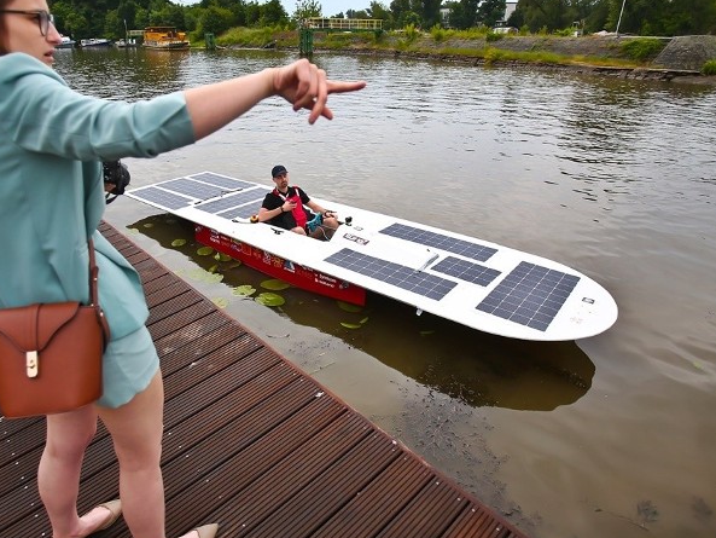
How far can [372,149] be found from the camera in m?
16.0

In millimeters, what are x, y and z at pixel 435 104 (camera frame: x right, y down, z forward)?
(3624, -8041, 23820)

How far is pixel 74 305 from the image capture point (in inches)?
54.1

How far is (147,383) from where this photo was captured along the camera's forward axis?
1.65 meters

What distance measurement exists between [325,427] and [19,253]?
8.56ft

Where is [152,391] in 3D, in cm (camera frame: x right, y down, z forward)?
(-79, 47, 172)

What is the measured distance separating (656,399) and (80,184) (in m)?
6.38

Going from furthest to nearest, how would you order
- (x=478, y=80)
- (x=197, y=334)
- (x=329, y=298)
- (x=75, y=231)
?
(x=478, y=80), (x=329, y=298), (x=197, y=334), (x=75, y=231)

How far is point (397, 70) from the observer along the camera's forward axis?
38.1 m

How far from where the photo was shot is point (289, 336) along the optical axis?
6.66m

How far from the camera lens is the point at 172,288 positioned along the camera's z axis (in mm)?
5092

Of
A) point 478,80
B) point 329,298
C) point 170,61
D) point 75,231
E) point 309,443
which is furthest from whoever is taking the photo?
point 170,61

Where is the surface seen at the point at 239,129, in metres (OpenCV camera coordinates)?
(-4.84, -5.58, 18.55)

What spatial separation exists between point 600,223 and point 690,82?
26.3 m

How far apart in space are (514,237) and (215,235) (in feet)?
19.5

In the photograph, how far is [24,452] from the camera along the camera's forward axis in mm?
2911

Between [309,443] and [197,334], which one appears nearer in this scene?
[309,443]

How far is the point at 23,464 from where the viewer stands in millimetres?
2836

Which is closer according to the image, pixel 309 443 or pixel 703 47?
pixel 309 443

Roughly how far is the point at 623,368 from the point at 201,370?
5.21m

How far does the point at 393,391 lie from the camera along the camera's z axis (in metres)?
5.73

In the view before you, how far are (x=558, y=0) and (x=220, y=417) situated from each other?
223 ft

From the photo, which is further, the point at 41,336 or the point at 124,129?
the point at 41,336
